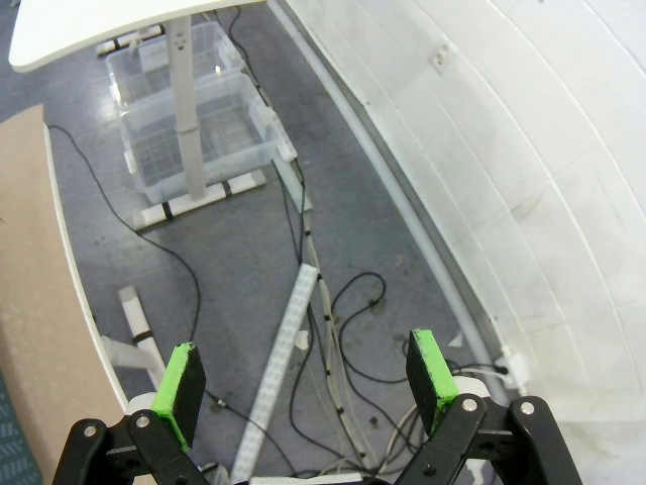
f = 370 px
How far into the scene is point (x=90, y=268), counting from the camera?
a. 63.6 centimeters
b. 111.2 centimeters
b

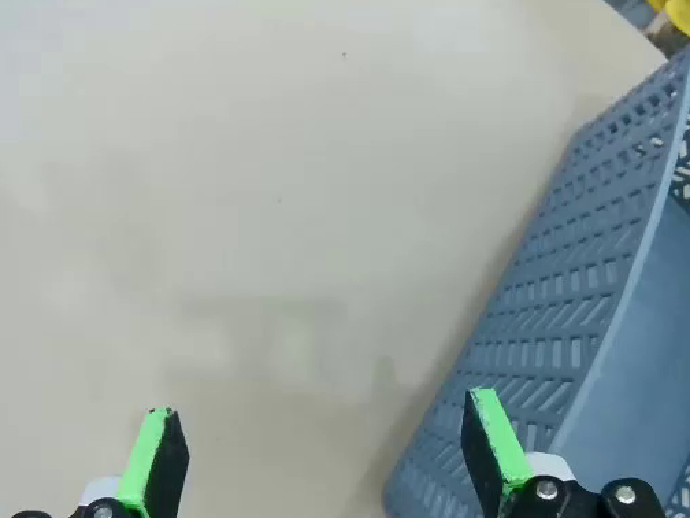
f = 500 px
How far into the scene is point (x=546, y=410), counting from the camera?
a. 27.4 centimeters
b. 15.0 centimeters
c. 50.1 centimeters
b

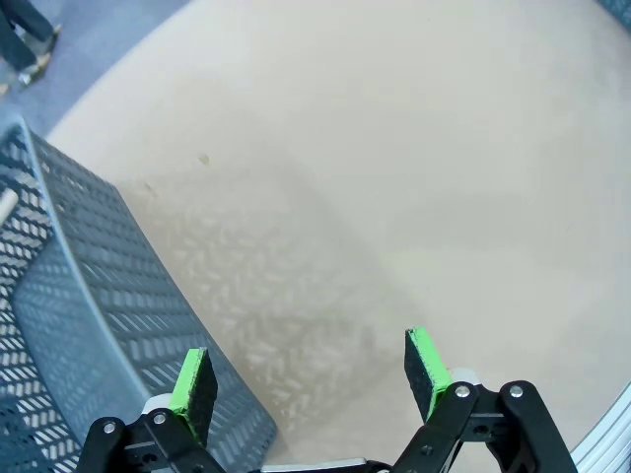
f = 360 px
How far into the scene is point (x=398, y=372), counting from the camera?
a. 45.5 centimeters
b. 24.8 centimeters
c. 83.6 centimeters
b

